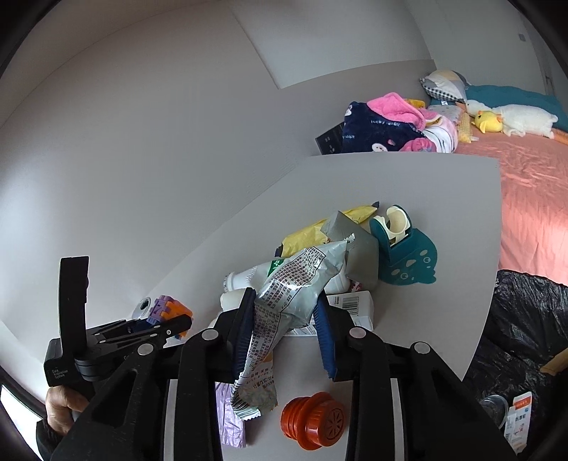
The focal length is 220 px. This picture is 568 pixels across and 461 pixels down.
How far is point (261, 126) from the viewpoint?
1.594 ft

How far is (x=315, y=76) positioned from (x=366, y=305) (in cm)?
68.3

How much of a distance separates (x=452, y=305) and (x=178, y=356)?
7.76 inches

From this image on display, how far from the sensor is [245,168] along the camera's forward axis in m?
0.490

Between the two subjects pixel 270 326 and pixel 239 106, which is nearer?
pixel 270 326

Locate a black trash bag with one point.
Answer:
[525,337]

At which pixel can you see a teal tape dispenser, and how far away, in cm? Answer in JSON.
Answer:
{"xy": [404, 252], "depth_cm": 20.0}

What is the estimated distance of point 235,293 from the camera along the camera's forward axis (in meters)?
0.182

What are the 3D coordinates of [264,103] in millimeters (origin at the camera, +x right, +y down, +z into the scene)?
(-51, -342, 473)

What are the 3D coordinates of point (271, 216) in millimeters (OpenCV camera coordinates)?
(-24, -42, 411)

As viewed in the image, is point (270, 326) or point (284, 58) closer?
point (270, 326)

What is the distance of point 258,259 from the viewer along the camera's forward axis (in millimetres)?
325

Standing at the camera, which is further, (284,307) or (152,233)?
(152,233)

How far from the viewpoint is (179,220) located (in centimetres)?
42.3

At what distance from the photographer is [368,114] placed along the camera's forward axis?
51.1 centimetres

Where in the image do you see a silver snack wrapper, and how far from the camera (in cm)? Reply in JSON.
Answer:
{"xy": [294, 283], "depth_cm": 11.6}

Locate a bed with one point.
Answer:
[532,199]

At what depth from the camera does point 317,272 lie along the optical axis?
0.117 meters

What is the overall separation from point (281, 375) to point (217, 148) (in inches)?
17.48

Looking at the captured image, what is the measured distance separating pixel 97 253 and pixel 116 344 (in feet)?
0.997

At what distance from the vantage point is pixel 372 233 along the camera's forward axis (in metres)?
0.213

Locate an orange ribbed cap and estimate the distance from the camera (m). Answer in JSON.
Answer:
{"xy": [313, 420], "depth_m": 0.090}
